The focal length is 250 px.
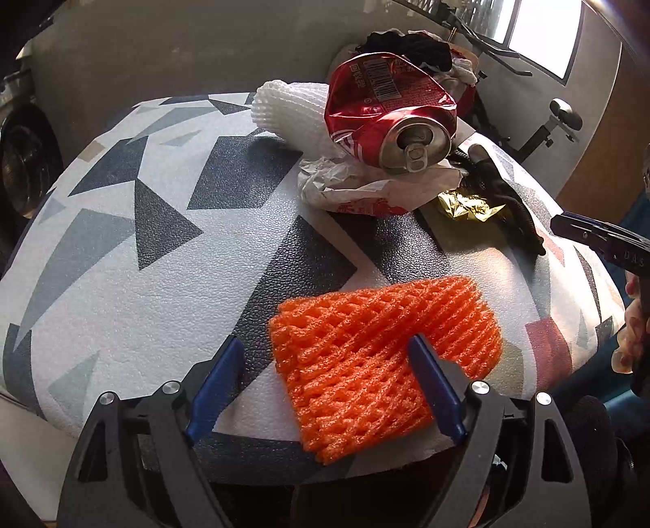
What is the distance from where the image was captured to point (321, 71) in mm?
946

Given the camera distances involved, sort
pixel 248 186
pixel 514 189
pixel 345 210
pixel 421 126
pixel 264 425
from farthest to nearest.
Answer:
pixel 514 189
pixel 248 186
pixel 345 210
pixel 421 126
pixel 264 425

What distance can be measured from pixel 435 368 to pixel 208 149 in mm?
287

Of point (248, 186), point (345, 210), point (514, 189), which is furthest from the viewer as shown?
point (514, 189)

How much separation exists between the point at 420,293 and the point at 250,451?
0.362 feet

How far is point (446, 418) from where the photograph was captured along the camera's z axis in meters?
0.065

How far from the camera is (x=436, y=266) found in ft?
0.573

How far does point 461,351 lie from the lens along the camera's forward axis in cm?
10.1

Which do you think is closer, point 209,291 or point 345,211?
point 209,291

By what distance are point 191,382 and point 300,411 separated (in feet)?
0.135

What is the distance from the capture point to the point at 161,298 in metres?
0.128

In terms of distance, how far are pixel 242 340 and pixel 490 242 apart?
0.233 m

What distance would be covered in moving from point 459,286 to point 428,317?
0.031m

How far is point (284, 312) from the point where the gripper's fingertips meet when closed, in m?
0.039

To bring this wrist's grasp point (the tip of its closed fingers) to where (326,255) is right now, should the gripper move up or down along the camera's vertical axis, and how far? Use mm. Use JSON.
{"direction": "up", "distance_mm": 44}

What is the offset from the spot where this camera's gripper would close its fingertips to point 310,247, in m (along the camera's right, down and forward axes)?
(-0.008, -0.049, 0.037)

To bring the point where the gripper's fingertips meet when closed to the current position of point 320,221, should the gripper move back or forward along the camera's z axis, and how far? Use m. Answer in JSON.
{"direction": "forward", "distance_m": 0.054}

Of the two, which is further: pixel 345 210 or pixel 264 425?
pixel 345 210

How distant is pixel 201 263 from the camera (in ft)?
0.482

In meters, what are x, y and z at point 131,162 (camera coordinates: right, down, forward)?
(-0.226, -0.127, 0.211)

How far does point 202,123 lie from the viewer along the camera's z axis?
28.6 centimetres

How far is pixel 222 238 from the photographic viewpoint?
0.162m

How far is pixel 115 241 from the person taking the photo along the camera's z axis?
0.476 feet

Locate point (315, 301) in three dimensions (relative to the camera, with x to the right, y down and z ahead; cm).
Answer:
(-0.3, 1.3, 10.4)

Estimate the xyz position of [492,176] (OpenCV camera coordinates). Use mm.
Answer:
(185, -101, 212)
